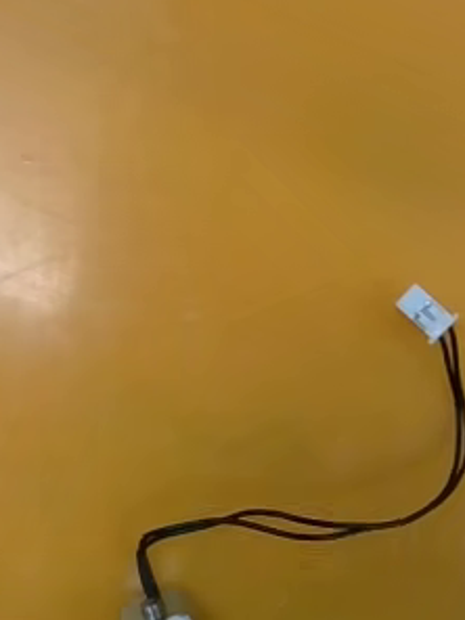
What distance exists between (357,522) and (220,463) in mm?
23

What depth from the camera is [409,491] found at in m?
0.128

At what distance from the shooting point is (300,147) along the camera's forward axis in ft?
0.420

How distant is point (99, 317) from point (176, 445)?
2.3 cm

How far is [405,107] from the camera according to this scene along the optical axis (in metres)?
0.129

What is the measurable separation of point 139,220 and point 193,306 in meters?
0.015

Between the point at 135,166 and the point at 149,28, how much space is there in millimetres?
21

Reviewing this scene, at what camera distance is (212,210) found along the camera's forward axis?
12.7cm

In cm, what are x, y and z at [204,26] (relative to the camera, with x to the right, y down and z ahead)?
(-0.4, -4.2, 12.7)

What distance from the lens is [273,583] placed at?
0.415 feet

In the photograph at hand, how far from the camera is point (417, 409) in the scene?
5.05 inches

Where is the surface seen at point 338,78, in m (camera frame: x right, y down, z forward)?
(0.016, -0.035, 0.129)

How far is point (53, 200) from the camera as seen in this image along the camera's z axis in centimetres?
12.5

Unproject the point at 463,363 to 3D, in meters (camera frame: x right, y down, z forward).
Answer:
(0.035, 0.008, 0.129)

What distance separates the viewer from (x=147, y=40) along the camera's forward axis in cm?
12.7

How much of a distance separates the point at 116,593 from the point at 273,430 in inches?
1.40

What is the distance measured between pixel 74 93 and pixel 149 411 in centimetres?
4.9

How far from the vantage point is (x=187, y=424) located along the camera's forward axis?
126 millimetres
